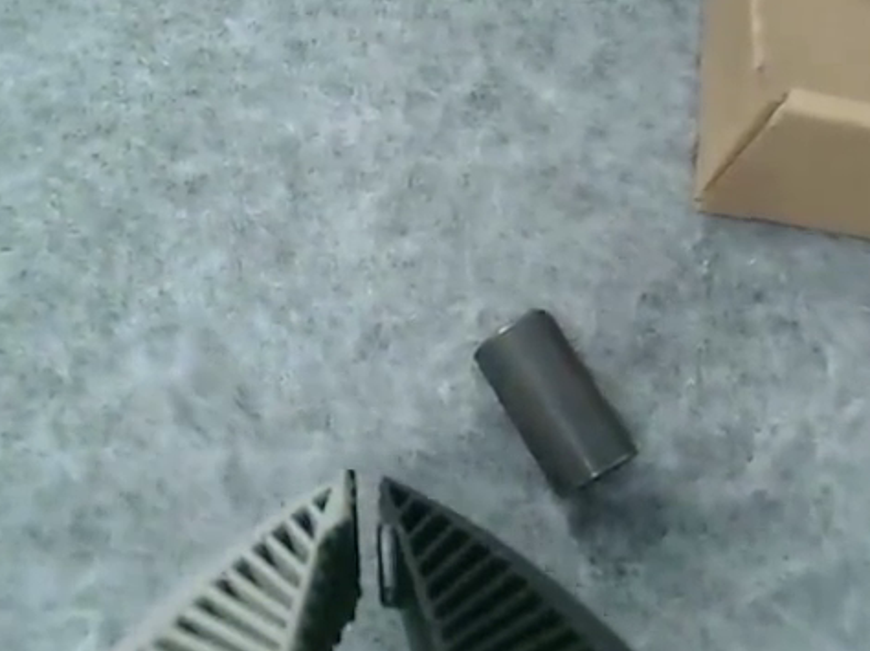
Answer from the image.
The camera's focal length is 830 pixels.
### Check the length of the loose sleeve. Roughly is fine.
3 centimeters

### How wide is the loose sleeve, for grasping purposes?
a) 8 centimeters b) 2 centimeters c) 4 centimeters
b

